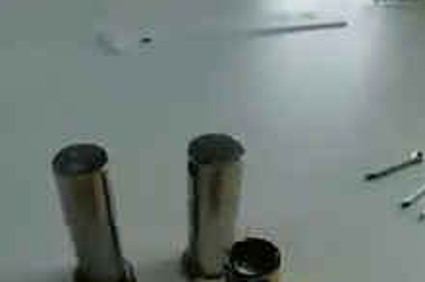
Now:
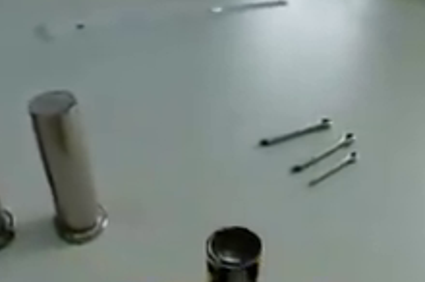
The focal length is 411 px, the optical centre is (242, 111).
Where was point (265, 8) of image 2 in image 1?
[321, 29]
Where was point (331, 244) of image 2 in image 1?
out of view
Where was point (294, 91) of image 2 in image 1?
[380, 122]
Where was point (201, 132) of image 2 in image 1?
[307, 164]
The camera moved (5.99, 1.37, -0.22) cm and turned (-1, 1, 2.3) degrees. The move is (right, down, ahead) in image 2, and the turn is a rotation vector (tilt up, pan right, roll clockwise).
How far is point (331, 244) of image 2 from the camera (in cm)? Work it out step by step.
Match in image 1: out of view, so can't triangulate
Estimated depth ≈ 17.5 cm
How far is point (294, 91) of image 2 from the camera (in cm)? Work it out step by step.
Match in image 1: (380, 122)
Lens distortion: too large to triangulate
Estimated depth ≈ 29.8 cm
